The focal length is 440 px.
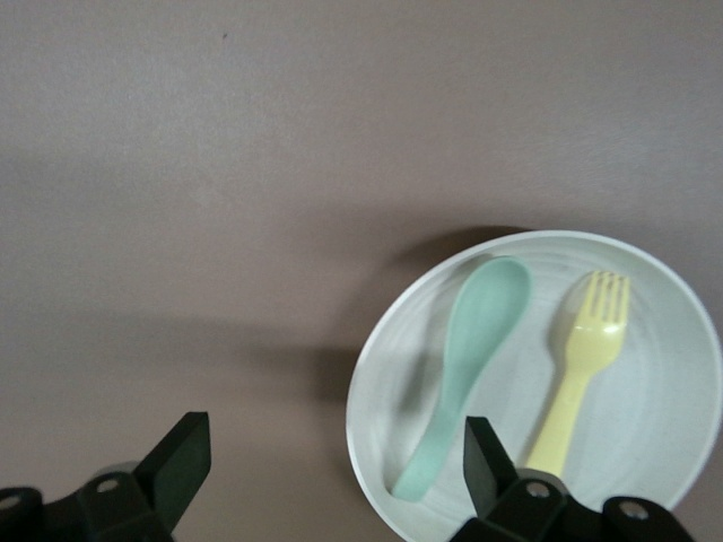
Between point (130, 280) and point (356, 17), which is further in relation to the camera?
point (130, 280)

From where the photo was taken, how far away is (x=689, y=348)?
0.778 ft

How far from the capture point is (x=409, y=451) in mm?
254

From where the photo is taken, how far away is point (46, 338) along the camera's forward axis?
233 millimetres

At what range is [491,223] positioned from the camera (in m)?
0.231

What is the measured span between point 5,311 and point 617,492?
1.188 feet

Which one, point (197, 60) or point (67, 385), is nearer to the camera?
point (197, 60)

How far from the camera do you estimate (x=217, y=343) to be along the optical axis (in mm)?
238

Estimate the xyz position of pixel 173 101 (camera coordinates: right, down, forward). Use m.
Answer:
(-0.093, -0.085, 0.211)

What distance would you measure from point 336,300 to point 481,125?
0.384 feet

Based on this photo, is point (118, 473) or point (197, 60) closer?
point (118, 473)

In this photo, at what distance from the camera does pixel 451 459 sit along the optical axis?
10.06 inches

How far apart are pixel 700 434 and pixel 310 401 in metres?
0.220

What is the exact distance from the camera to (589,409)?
0.255 meters

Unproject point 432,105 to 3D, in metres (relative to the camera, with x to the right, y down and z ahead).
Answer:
(0.033, -0.084, 0.216)

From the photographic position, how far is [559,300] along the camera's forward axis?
240 mm

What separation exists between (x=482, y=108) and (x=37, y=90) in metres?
0.215
